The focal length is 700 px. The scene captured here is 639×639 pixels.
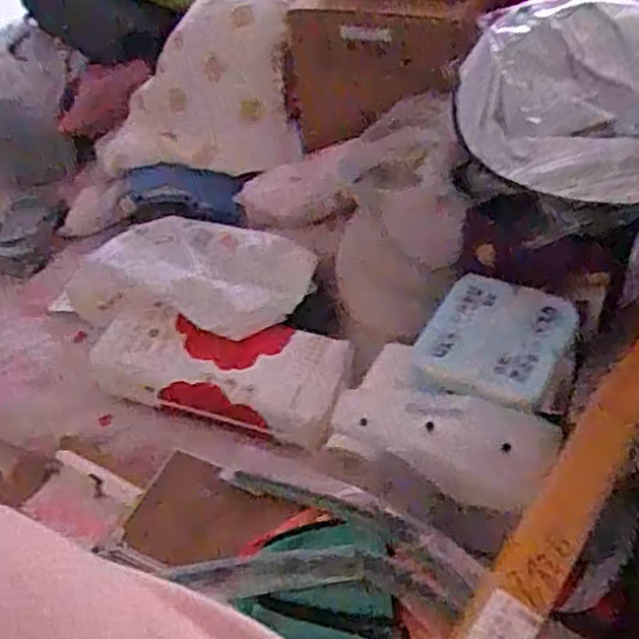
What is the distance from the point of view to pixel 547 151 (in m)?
1.044

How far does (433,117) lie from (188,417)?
2.129 feet

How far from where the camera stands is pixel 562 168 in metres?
1.036

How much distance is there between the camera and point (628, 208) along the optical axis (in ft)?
3.295

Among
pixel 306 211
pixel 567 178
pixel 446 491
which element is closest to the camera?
pixel 446 491

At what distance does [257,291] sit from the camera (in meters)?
1.286

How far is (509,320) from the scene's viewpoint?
1038mm

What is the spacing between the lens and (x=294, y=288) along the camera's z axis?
130.3 cm

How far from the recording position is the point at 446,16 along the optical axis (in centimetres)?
135.7

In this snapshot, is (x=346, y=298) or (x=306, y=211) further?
(x=306, y=211)

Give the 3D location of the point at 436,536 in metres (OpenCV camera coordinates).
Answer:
(0.145, 0.270, 0.870)

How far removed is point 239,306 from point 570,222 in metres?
0.570

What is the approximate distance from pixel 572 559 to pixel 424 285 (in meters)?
0.531

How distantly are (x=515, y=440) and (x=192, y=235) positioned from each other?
2.353 feet

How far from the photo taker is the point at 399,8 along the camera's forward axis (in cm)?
129.3

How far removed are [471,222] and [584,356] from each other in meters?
0.267

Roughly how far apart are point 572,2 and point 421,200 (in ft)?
1.288

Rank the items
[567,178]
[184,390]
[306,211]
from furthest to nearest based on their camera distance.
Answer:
1. [306,211]
2. [184,390]
3. [567,178]

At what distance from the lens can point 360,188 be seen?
3.927 ft

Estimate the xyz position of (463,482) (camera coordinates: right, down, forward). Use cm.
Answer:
(18.9, 21.3, 91.8)

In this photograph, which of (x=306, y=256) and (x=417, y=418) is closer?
(x=417, y=418)

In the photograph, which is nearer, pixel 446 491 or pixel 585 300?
pixel 446 491

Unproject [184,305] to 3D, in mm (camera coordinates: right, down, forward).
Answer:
(-240, -25, 1246)
